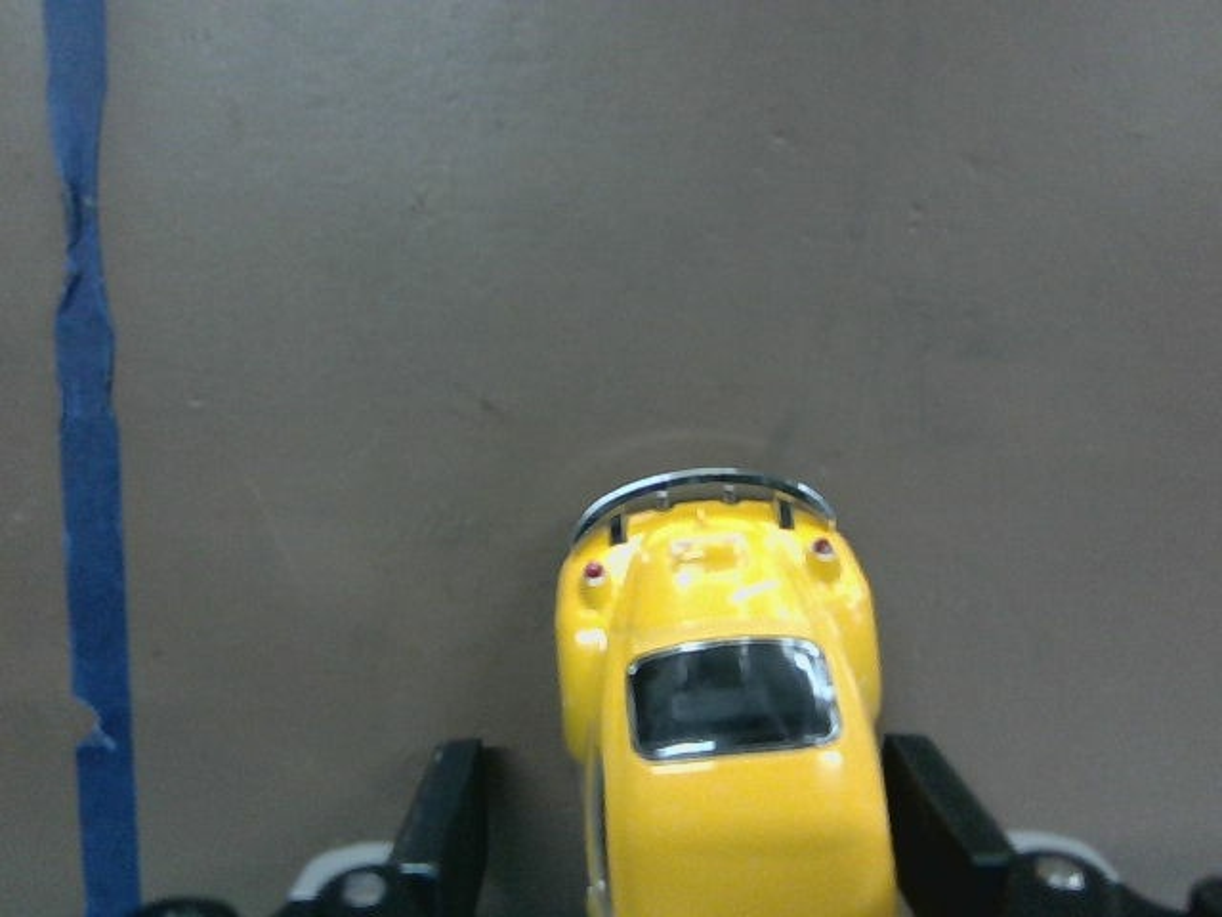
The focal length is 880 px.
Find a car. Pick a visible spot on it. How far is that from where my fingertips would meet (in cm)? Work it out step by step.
Where the fingertips would meet: at (682, 784), depth ≈ 16.0 cm
Car: at (718, 640), depth ≈ 11.7 cm
Forward = object depth - fingertip depth = 11.7 - 16.0 = -4.3 cm
Right of the fingertips ≈ 0.2 cm
Down from the fingertips ≈ -3.5 cm
Total distance = √(forward² + right² + down²) = √((-4.3)² + 0.2² + (-3.5)²) = 5.5 cm
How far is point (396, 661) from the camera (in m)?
0.150
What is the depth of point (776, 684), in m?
0.113
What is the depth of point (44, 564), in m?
0.149
